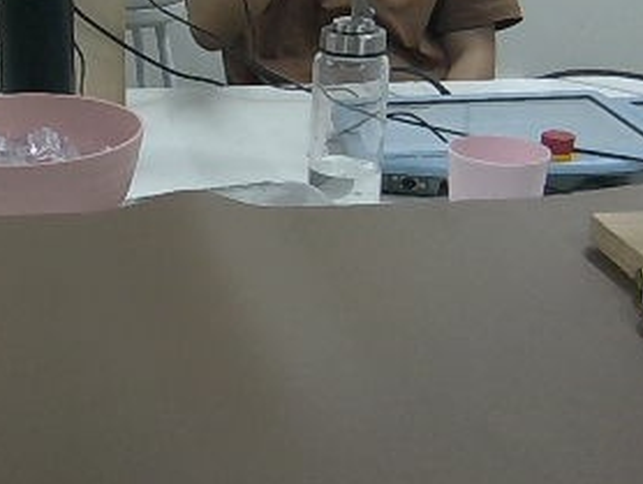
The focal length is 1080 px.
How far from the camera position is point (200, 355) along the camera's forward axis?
18.62 inches

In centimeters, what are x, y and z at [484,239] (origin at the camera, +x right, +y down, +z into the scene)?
(8.8, -0.2, 61.4)

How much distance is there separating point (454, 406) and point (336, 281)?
0.120 m

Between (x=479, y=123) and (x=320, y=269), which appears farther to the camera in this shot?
(x=479, y=123)

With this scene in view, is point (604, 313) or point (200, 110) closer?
point (604, 313)

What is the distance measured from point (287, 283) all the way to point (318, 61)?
0.350 metres

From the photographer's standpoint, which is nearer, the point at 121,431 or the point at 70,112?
the point at 121,431

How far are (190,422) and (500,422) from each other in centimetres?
12.0

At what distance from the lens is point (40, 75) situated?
95.3 centimetres

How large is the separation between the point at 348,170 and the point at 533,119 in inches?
12.10

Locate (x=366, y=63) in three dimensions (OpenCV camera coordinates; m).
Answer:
(0.035, -0.137, 0.836)

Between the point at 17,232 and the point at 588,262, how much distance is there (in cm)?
30.6

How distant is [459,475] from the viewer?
40.7cm

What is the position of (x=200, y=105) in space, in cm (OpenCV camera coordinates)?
(-13.9, -15.7, 123.8)

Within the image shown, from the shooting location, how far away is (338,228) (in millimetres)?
618

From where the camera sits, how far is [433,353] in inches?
19.27

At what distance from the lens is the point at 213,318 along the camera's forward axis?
1.660ft

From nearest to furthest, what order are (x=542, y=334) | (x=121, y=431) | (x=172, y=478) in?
(x=172, y=478)
(x=121, y=431)
(x=542, y=334)

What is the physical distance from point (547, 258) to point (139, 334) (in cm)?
22.9

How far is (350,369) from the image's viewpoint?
0.472 metres

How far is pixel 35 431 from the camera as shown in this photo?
41.1 cm

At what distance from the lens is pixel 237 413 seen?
17.10 inches

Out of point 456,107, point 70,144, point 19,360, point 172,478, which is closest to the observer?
point 172,478
